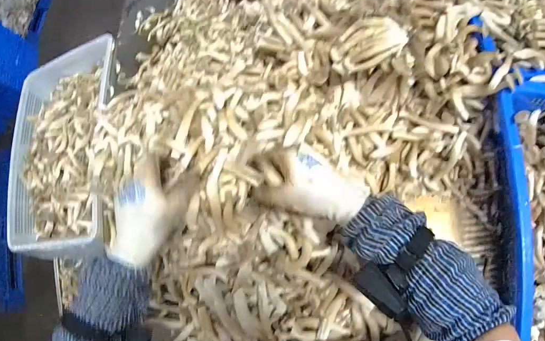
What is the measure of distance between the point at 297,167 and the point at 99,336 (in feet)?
1.06

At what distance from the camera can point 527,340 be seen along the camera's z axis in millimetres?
339

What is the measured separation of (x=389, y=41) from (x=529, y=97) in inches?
11.13

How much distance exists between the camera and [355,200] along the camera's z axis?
0.38 m

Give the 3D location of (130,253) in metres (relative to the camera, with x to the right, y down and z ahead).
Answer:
(-0.171, 0.096, 0.353)

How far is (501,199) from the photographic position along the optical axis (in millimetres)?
543

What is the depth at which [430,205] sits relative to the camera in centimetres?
58.0

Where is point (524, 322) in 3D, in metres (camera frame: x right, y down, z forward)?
(0.397, 0.224, 0.348)

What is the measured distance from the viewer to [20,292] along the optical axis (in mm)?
1585

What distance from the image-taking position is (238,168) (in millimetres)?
500

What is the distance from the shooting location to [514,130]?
0.43 meters

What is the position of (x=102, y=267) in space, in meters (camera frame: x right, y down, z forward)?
(-0.204, 0.109, 0.334)

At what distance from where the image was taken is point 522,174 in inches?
16.20

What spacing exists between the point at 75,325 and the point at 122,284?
0.276 feet

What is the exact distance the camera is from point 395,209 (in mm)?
359

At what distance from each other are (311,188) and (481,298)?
0.24 meters
